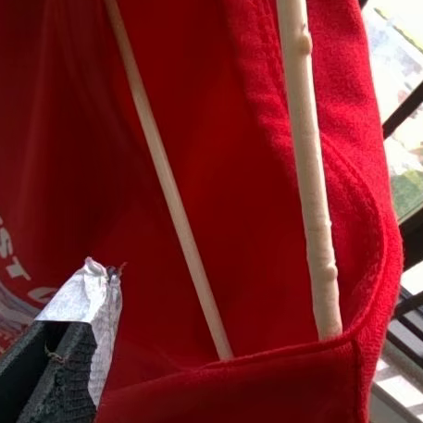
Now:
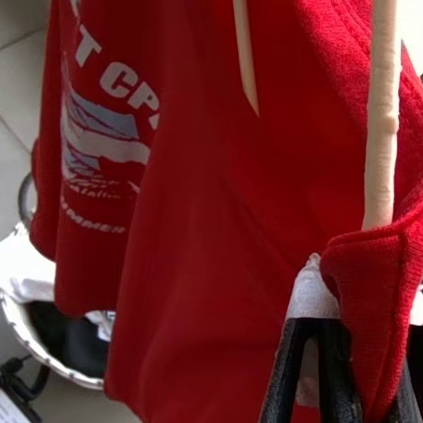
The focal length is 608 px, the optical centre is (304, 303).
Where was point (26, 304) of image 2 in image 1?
out of view
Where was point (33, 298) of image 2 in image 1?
out of view
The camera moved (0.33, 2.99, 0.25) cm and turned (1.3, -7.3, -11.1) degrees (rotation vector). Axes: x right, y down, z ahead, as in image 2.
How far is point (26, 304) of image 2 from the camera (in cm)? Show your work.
In image 1: out of view, so can't triangulate
Depth ≈ 98.6 cm
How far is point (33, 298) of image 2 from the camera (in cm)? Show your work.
In image 1: out of view, so can't triangulate
Depth ≈ 96.8 cm
